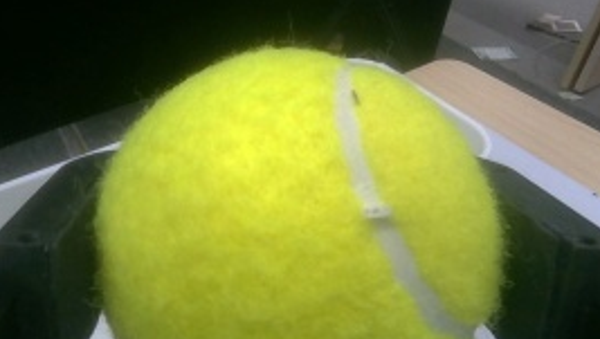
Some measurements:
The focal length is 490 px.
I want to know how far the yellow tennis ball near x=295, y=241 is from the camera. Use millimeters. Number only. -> 61
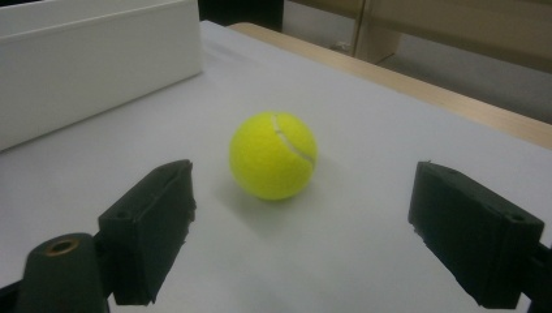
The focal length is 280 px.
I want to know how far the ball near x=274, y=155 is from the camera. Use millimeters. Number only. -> 188
